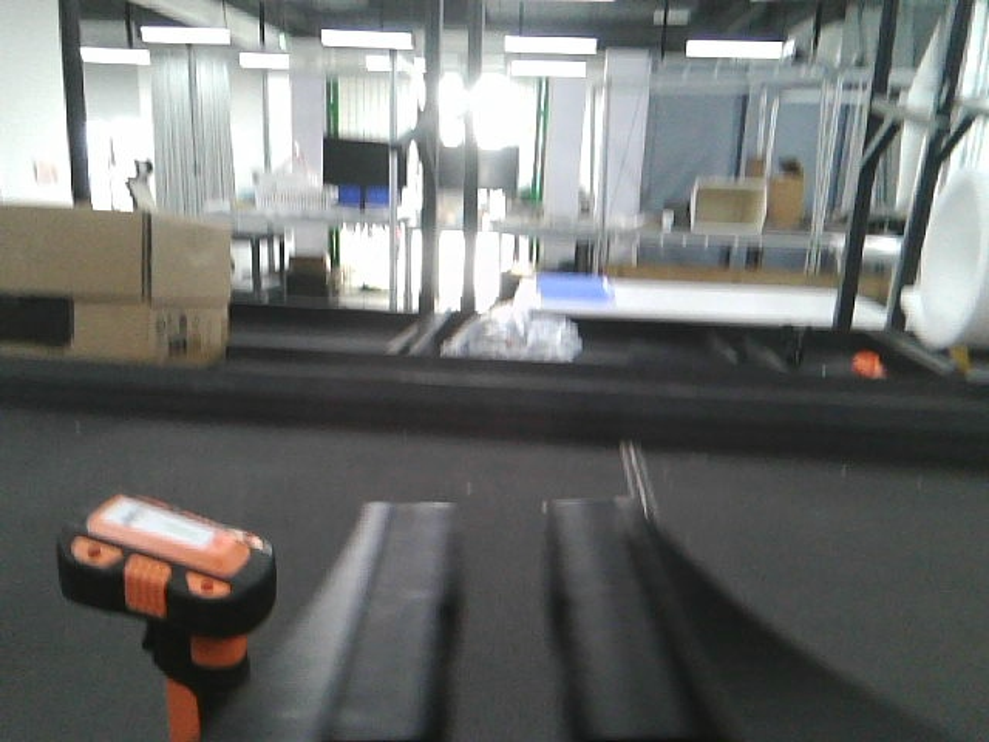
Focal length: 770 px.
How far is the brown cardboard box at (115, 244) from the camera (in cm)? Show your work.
Physical span ~ 12.2 cm
Opposite edges: (112, 300), (117, 212)
Span in the image = sqrt((117 - 112)**2 + (300 - 212)**2) = 88 px
Depth = focal length * physical span / span in the image = 770 * 12.2 / 88 = 106.8 cm
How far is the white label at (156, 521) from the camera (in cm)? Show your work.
Physical span ~ 5.5 cm
Opposite edges: (111, 507), (213, 539)
Span in the image = sqrt((213 - 111)**2 + (539 - 507)**2) = 107 px
Depth = focal length * physical span / span in the image = 770 * 5.5 / 107 = 39.6 cm
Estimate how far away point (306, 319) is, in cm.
195.8
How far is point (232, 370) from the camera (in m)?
1.061
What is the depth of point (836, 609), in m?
0.662
